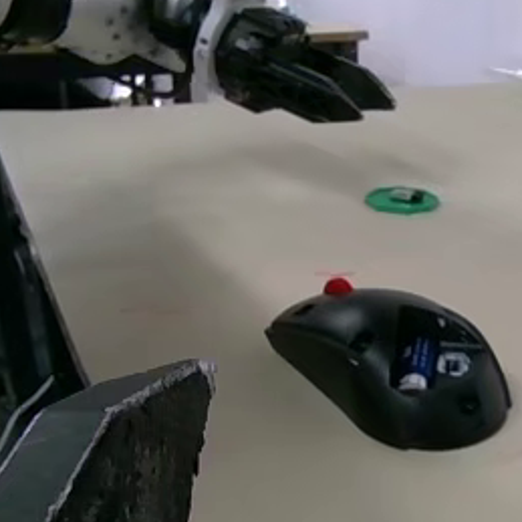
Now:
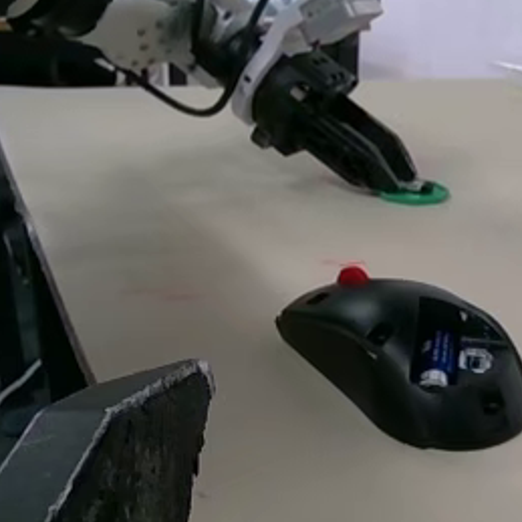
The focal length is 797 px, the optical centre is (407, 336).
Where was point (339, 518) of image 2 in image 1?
[322, 517]
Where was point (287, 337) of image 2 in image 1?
[277, 347]
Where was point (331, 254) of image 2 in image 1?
[321, 266]
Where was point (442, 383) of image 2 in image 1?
[421, 387]
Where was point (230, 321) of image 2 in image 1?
[224, 333]
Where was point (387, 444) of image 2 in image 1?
[370, 446]
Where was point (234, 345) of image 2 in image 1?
[227, 357]
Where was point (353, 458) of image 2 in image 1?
[337, 460]
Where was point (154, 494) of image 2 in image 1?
on the gripper
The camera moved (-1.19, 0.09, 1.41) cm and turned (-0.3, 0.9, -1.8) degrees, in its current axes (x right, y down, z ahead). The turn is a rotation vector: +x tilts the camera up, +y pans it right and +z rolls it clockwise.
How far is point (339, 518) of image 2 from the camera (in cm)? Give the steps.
In image 1: (322, 517)
Lens distortion: small
With the camera's turn undone = (322, 517) rotated by (0.3, -0.9, 1.8) degrees = (304, 510)
Shift in x = 304 - 339 = -35 px
Pixels from centre = 304 - 407 = -103 px
Depth = (focal length * move right - pixels from centre * move ahead) / shift = (797 * (-1.19) - (-103) * 1.41) / (-35) = (-948.43 - (-145.23)) / (-35) = -803.2 / (-35) = 22.9 cm
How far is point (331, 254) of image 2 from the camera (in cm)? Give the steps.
In image 1: (321, 266)
Lens distortion: small
With the camera's turn undone = (321, 266) rotated by (0.3, -0.9, 1.8) degrees = (311, 259)
Shift in x = 311 - 331 = -20 px
Pixels from centre = 311 - 407 = -96 px
Depth = (focal length * move right - pixels from centre * move ahead) / shift = (797 * (-1.19) - (-96) * 1.41) / (-20) = (-948.43 - (-135.36)) / (-20) = -813.07 / (-20) = 40.7 cm
